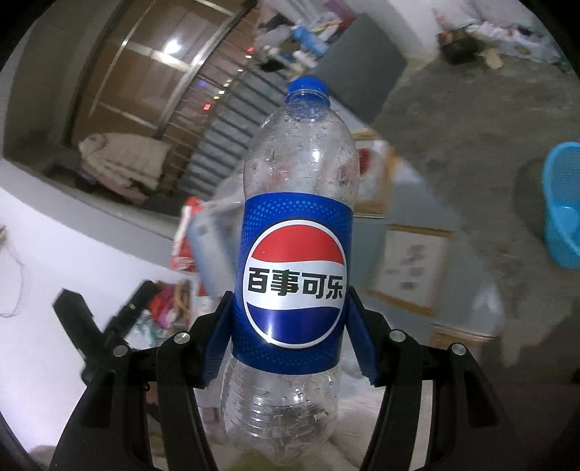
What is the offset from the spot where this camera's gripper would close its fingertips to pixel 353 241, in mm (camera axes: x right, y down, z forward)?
(67, -34, 93)

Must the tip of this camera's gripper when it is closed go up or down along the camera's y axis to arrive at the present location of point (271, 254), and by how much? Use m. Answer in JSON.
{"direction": "up", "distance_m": 0.030}

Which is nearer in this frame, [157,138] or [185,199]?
[157,138]

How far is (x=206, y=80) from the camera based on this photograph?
69.56 inches

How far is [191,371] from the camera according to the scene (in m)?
0.062

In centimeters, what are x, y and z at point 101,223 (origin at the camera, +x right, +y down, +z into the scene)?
(-134.4, -11.4, 118.6)

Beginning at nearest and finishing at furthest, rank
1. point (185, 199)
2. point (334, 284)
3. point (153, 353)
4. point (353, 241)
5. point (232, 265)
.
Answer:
point (153, 353) → point (334, 284) → point (353, 241) → point (232, 265) → point (185, 199)

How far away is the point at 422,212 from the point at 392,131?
2.903 feet

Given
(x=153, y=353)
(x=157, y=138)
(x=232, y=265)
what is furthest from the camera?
(x=157, y=138)

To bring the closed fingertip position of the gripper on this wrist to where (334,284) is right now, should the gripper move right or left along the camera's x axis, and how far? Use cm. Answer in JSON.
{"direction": "right", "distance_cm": 2.0}

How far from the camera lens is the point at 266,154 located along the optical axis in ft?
0.356

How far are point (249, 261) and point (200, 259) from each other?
292 millimetres

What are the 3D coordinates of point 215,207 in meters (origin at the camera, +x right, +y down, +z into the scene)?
(-0.118, -0.051, 0.346)

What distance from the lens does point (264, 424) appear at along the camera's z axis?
0.250ft

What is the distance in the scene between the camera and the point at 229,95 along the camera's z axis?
194.9 centimetres

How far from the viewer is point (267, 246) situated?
0.096m

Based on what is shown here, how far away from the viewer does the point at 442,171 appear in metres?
0.605

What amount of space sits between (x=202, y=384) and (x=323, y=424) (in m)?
0.066

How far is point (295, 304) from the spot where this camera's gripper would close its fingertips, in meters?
0.041

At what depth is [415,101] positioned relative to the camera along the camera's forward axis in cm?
76.2

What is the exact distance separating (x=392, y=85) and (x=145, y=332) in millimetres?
2202

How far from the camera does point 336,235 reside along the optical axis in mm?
101

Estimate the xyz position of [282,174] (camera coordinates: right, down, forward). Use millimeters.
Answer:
(-3, -31, 103)

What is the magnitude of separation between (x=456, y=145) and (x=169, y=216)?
1.970 meters

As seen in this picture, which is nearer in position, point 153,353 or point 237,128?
point 153,353

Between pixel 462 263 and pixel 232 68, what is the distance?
8.196 ft
